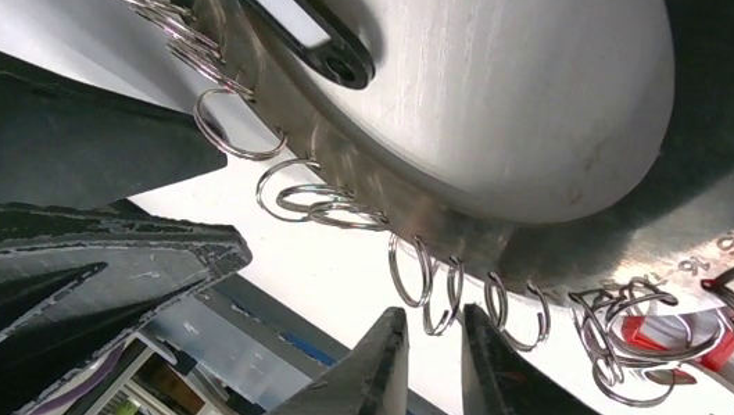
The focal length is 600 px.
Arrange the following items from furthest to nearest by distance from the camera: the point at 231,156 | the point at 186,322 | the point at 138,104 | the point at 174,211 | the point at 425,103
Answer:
the point at 186,322, the point at 174,211, the point at 231,156, the point at 138,104, the point at 425,103

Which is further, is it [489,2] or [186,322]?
[186,322]

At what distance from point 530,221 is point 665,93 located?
1.80 inches

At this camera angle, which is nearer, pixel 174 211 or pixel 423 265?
pixel 423 265

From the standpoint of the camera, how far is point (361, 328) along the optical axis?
9.93 inches

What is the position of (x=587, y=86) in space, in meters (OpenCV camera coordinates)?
(0.033, -0.018, 0.088)

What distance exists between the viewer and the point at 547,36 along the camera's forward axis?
3.39 inches

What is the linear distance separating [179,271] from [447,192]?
7.1 cm

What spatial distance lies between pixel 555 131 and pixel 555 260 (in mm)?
33

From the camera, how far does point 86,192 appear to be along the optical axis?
19.1cm

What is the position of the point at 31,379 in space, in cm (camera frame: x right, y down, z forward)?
(-8.1, 4.2, 15.3)

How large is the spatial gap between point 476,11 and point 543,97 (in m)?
0.017

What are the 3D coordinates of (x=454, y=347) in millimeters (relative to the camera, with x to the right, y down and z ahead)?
(31, 48, 203)

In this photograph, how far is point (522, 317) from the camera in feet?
0.487

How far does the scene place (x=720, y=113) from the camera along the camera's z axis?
0.242ft

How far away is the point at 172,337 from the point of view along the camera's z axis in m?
0.727

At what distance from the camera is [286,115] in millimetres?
147

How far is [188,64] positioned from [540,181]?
9.3cm

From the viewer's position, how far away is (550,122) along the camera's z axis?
9.8cm

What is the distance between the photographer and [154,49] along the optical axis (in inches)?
6.87

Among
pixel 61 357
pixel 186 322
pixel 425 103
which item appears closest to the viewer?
pixel 425 103

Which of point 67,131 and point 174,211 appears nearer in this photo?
point 67,131

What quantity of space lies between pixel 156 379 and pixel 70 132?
2.784 meters
